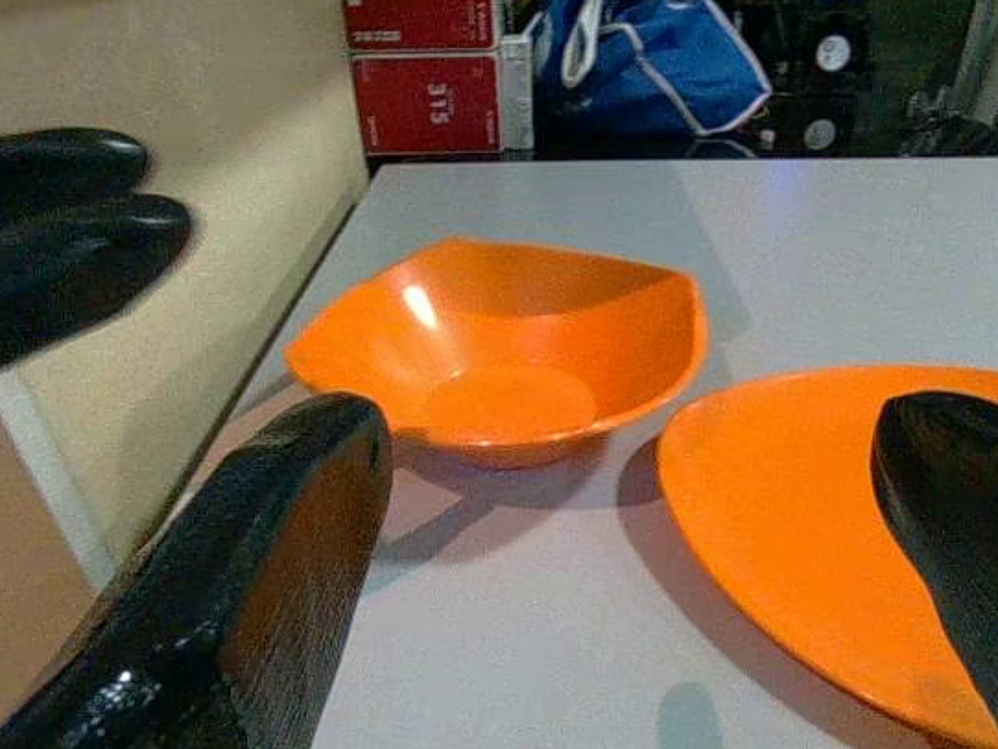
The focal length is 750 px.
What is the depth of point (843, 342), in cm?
44.1
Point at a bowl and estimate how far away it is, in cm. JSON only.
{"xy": [500, 356], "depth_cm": 42.1}
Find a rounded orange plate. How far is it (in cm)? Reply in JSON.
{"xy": [748, 519], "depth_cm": 30.2}
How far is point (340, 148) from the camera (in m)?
0.732
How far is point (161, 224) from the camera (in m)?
0.167
